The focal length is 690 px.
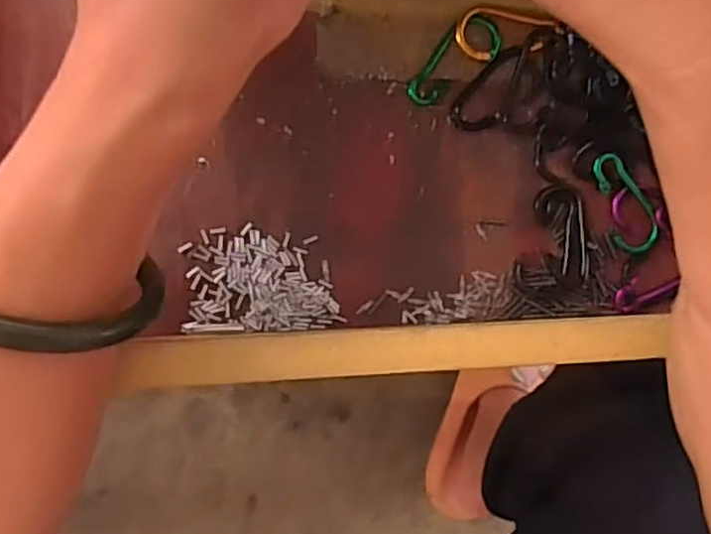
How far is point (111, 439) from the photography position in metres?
0.781

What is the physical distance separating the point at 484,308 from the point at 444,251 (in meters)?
0.028

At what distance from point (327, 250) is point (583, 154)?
0.373 feet

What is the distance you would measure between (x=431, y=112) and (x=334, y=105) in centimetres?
4.0

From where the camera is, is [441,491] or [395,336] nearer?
[395,336]

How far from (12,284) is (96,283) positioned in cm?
2.3

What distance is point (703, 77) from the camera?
0.162 m

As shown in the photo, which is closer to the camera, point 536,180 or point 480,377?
point 536,180

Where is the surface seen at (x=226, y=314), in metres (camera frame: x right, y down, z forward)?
(-0.050, 0.018, 0.274)

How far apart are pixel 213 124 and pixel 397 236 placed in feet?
0.340

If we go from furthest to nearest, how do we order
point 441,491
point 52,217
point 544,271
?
point 441,491 > point 544,271 > point 52,217

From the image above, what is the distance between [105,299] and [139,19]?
0.079 metres

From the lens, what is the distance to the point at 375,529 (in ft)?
2.588

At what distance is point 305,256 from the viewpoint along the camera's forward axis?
0.277 m

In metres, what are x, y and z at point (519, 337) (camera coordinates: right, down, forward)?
(0.061, 0.026, 0.255)

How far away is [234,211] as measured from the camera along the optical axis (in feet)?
0.906

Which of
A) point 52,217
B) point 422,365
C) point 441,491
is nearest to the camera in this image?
point 52,217

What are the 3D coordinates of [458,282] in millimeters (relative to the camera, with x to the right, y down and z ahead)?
(42, 6, 281)

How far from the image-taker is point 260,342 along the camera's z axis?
0.821 feet

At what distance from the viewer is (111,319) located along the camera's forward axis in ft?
0.694

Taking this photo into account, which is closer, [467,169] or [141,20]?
[141,20]

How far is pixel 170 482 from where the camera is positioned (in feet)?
2.522

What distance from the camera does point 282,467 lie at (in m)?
0.771
